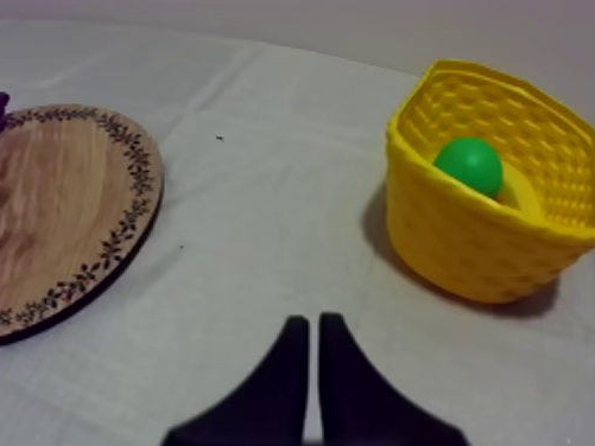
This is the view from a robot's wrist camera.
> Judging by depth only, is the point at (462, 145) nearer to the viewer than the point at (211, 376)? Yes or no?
no
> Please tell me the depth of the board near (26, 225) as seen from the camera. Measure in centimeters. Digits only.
35.0
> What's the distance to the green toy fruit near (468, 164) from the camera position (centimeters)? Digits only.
40.1
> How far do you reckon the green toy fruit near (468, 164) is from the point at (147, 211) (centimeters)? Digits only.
28.4
